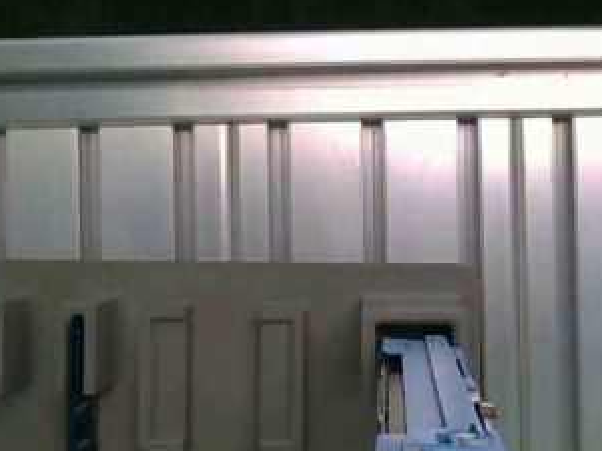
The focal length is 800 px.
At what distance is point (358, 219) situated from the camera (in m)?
0.331

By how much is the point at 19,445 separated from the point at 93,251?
0.274ft

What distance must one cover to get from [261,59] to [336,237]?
0.263 ft

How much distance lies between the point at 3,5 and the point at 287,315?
3.419 feet

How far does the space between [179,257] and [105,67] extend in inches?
3.35

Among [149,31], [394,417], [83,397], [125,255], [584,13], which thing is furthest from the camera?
[149,31]

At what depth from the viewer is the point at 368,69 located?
32.8 centimetres

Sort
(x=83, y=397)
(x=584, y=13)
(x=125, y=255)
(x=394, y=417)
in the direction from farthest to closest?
1. (x=584, y=13)
2. (x=125, y=255)
3. (x=83, y=397)
4. (x=394, y=417)

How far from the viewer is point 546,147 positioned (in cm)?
32.2

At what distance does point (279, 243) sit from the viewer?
13.14 inches

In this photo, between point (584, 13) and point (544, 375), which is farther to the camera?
point (584, 13)

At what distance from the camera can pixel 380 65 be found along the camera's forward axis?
0.327 metres

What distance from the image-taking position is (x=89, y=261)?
335mm

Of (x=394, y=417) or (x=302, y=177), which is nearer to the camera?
(x=394, y=417)

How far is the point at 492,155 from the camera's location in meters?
0.324

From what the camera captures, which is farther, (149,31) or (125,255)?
(149,31)

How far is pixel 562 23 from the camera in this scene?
1108mm

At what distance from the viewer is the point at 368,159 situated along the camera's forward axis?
1.083 feet

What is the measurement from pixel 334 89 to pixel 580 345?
5.84 inches

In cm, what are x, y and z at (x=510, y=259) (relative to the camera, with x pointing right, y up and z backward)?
(8.8, -1.4, -32.5)

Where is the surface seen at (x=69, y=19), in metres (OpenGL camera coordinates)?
(-0.336, 0.303, -1.188)

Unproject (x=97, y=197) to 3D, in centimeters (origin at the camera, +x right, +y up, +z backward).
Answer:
(-8.4, 1.2, -34.2)

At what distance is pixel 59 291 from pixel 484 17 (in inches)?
36.37
